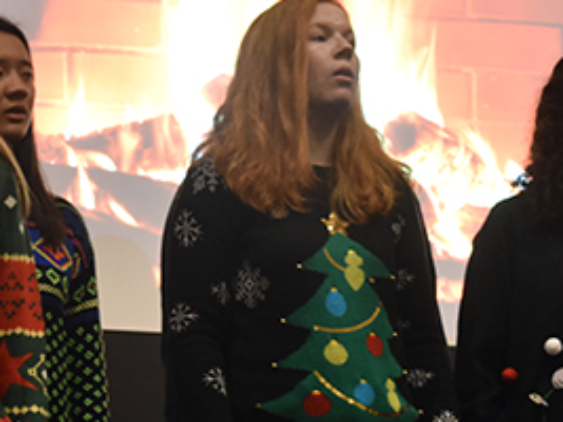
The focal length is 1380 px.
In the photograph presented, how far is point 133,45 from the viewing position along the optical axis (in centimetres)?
334

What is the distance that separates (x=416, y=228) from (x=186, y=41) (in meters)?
1.37

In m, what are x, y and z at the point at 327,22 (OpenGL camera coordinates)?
(0.08, 0.30, -2.22)

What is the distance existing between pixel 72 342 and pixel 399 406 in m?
0.57

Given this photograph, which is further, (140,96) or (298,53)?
(140,96)

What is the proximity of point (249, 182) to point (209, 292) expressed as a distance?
0.18 meters

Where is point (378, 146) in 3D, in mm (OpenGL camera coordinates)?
(155, 103, -2205)

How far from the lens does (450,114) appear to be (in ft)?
11.4

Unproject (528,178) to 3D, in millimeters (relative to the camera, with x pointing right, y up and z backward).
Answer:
(424, 56, -2365)

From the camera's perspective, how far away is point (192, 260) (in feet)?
6.63

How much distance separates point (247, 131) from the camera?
2.15 metres

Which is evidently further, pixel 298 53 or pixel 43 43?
pixel 43 43

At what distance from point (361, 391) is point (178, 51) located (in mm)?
1614

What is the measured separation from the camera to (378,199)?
212 centimetres

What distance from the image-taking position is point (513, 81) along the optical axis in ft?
11.6

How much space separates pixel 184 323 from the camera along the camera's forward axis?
1.98 metres

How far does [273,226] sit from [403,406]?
32 centimetres

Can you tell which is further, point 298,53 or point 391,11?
point 391,11

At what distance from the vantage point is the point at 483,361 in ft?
7.22

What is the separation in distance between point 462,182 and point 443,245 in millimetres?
173

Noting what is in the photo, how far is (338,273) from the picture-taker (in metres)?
2.02
